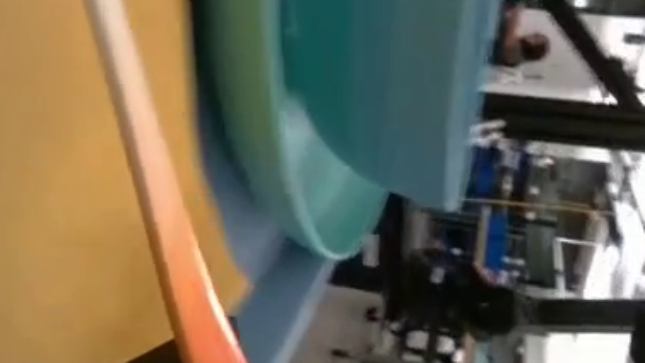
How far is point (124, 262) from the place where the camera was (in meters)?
0.14

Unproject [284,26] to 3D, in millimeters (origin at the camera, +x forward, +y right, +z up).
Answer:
(223, -14, 59)

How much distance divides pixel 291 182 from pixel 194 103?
0.04 m

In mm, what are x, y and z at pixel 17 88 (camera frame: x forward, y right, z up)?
(108, -55, 17)

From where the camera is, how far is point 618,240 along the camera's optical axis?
4.39 m

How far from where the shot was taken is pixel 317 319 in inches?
144.70

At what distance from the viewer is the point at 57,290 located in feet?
0.40

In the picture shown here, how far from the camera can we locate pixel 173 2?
0.15m

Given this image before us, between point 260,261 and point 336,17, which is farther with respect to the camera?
point 260,261

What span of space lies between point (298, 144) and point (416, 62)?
0.09m

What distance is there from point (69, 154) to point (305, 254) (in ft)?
0.58

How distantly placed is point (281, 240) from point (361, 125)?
0.09m

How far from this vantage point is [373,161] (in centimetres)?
21.9

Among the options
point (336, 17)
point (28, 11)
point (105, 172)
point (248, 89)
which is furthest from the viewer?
point (336, 17)

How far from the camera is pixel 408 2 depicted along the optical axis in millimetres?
181

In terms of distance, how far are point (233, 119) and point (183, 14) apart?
43 millimetres

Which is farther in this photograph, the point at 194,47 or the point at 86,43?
the point at 194,47

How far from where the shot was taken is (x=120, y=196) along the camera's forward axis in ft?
0.45

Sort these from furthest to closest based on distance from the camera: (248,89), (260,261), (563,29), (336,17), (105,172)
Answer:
(563,29) → (260,261) → (336,17) → (248,89) → (105,172)

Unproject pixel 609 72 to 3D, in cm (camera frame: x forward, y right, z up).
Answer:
(50.9, 27.3, 10.4)

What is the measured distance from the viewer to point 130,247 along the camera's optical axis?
0.14 metres

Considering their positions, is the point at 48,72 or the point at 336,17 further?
the point at 336,17

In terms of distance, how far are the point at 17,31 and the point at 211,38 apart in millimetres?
79
